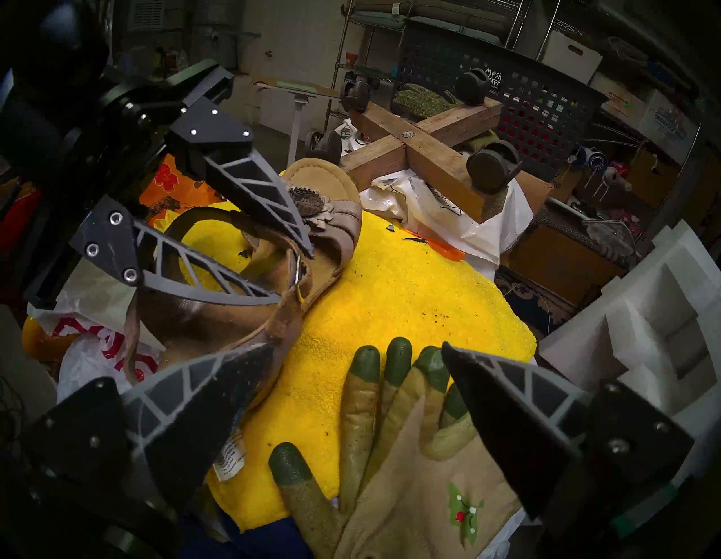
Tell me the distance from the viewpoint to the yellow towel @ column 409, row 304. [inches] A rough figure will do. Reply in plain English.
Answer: In this image, the depth of the yellow towel @ column 409, row 304 is roughly 10 in.
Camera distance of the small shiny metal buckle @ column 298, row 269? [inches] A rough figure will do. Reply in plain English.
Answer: The small shiny metal buckle @ column 298, row 269 lies at roughly 6 in from the camera.
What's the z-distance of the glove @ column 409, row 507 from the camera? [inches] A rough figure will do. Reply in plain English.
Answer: The distance between the camera and the glove @ column 409, row 507 comes out to 6 in.
